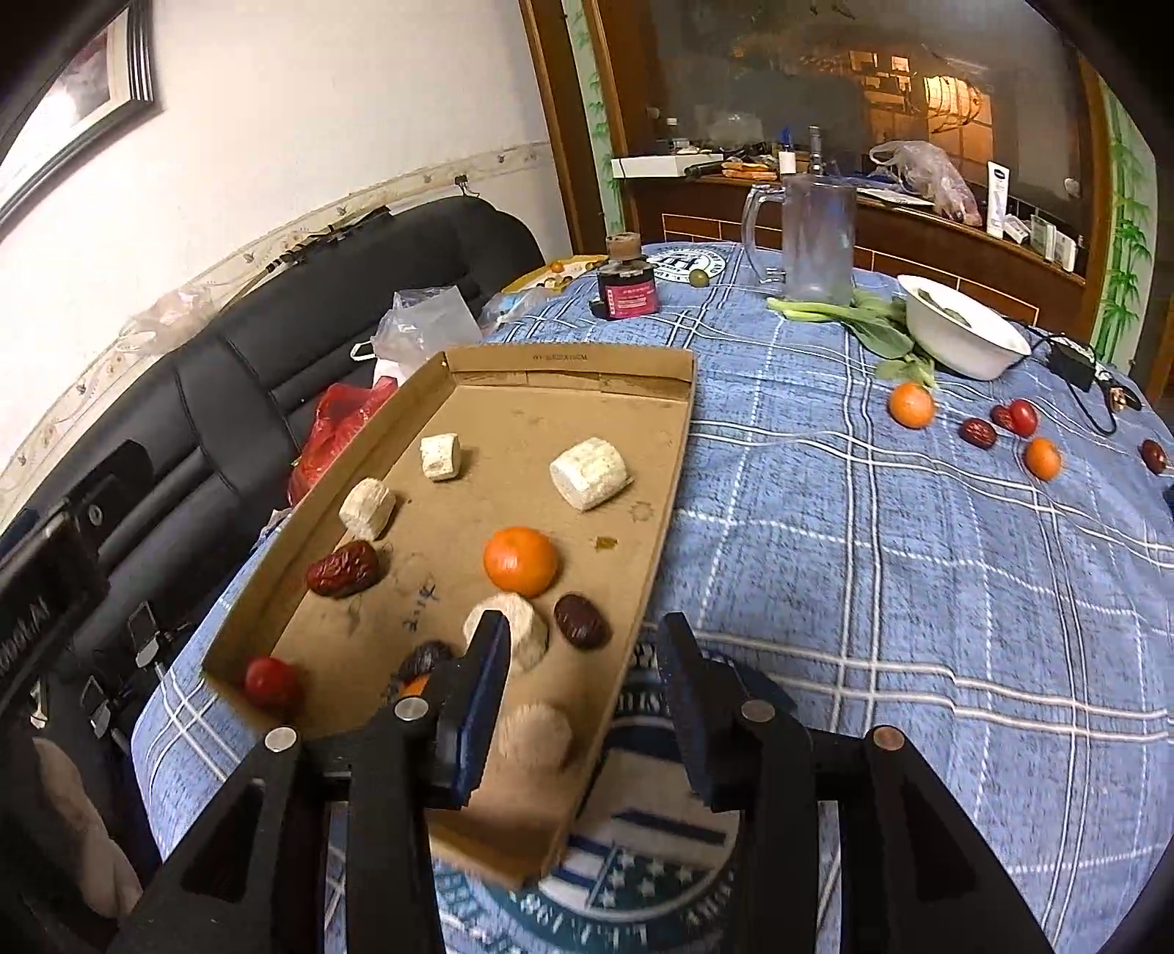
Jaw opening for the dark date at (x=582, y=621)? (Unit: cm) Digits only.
1.9

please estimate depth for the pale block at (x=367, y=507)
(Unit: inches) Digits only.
9.6

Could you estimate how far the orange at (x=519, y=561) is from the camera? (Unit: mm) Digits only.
198

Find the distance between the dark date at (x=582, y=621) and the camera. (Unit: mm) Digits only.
184

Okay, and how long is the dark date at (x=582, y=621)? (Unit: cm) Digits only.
2.8

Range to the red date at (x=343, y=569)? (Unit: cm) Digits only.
21.5

